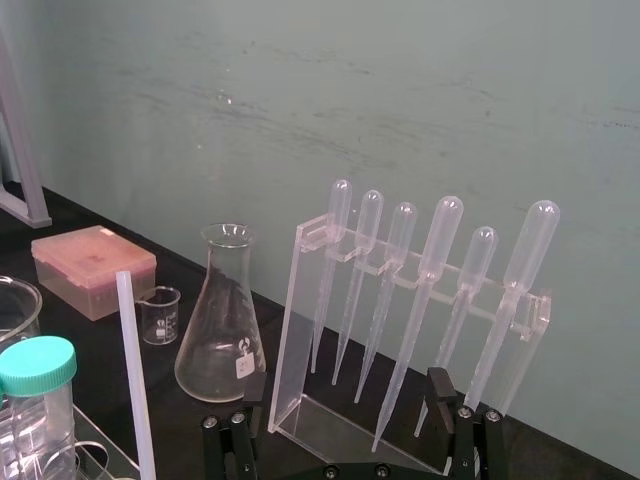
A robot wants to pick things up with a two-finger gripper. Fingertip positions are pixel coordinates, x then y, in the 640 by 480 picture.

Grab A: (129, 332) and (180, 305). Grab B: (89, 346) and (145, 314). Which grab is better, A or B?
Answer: A

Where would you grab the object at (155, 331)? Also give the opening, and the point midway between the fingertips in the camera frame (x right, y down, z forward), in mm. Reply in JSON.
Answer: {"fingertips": [[128, 323], [190, 317]], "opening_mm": 62, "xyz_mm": [-175, 79, 419]}

